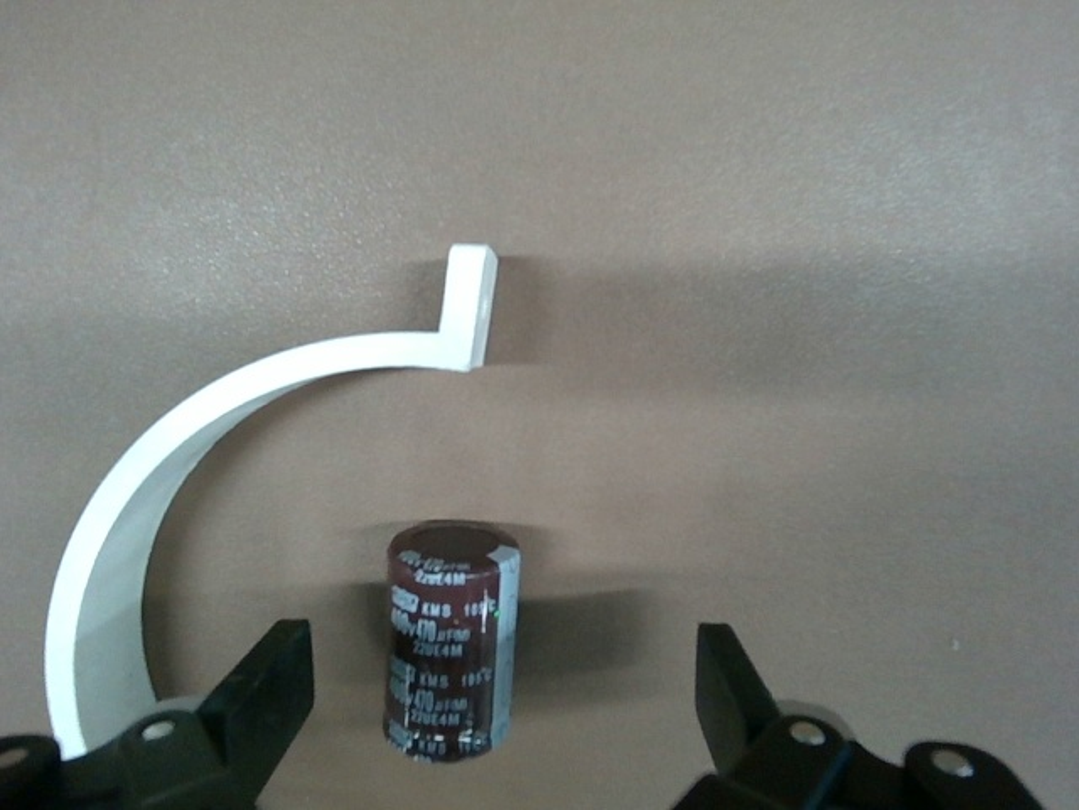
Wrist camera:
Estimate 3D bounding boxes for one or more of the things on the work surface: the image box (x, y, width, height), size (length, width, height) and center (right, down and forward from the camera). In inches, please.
1. brown cylindrical capacitor: [383, 521, 136, 240], [1.8, 1.1, 1.1], [-0.8, 2.0, 6.0] in

